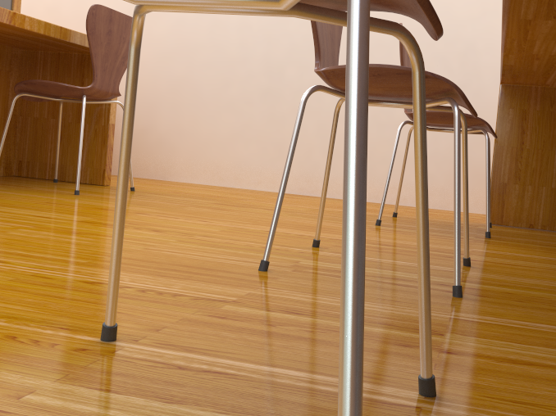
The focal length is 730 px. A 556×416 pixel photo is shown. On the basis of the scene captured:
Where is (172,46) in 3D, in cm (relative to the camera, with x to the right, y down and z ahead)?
(-56, -86, 383)

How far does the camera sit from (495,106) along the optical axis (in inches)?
133

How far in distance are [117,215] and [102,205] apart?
158 centimetres

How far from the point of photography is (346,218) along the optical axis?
1.20ft

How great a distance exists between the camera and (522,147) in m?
2.80

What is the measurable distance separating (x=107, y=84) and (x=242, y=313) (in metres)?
1.95

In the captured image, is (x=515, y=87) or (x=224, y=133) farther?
(x=224, y=133)

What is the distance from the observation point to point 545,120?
2.76 meters

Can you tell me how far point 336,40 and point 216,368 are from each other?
1.01 m

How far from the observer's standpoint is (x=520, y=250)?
205 cm

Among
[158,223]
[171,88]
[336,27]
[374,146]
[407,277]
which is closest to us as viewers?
[407,277]

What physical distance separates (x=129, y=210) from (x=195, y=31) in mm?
1817

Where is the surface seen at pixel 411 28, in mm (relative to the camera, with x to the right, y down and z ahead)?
(644, -870, 3460)

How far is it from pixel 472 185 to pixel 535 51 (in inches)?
59.7

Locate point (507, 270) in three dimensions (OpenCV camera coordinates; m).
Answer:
(0.52, 0.14, 1.64)

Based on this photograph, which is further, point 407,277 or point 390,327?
point 407,277

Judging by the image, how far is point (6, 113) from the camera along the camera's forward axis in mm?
3163

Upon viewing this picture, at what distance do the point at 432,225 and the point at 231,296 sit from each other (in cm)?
160

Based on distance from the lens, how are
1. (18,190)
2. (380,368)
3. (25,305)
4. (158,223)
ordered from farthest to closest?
(18,190) > (158,223) > (25,305) > (380,368)

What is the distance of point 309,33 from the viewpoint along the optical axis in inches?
142

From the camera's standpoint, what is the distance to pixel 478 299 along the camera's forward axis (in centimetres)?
127

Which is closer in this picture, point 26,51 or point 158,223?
point 158,223

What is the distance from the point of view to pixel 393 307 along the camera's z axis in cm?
114
